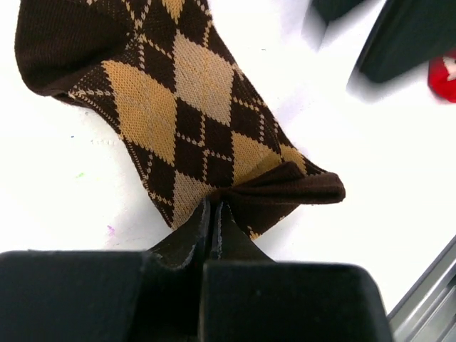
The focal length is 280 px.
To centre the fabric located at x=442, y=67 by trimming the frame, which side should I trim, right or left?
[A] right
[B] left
B

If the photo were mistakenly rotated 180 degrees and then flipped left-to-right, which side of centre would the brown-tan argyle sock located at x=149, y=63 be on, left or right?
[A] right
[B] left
B

